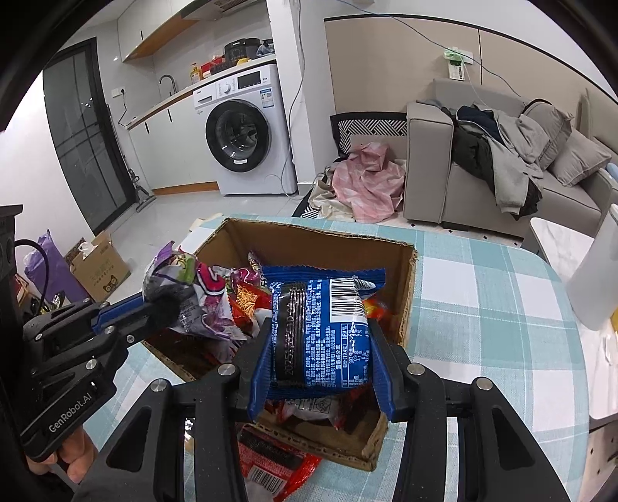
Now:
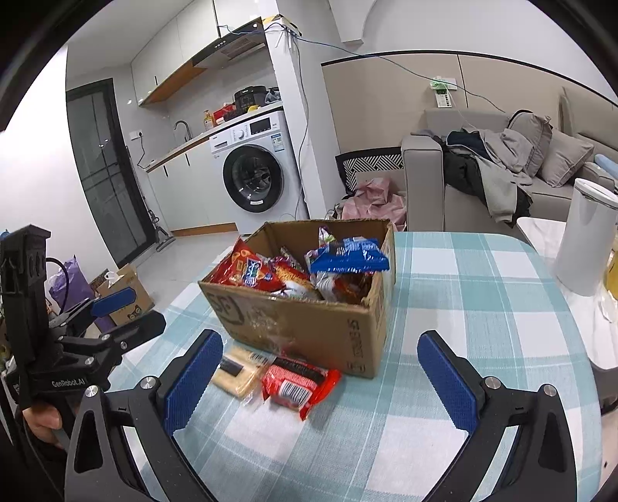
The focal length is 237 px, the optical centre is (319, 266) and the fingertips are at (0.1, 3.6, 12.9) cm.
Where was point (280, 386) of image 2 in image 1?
[249, 472]
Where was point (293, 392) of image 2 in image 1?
[265, 480]
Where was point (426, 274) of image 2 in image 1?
[440, 304]
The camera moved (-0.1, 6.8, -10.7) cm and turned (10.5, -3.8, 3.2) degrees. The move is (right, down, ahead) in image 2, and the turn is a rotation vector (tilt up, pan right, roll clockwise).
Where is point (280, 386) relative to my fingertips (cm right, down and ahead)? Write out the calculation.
Match in image 1: (249, 472)
Lens distortion: too large to triangulate
Depth ≈ 20.4 cm
Right of the camera ≈ -3.7 cm
Down from the camera ≈ 11.5 cm
From the fingertips = (right, down, depth) - fingertips = (-3.7, 11.5, 20.4) - (0.1, 3.6, 12.9) = (-3.8, 7.9, 7.5) cm
Is that point where the fingertips would close? no
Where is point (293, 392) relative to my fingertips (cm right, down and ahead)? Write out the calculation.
Match in image 1: (265, 480)
Lens distortion: too large to triangulate
Depth ≈ 19.8 cm
Right of the camera ≈ -2.5 cm
Down from the camera ≈ 11.7 cm
From the fingertips = (right, down, depth) - fingertips = (-2.5, 11.7, 19.8) - (0.1, 3.6, 12.9) = (-2.6, 8.1, 6.9) cm
Is that point where the fingertips would close? no
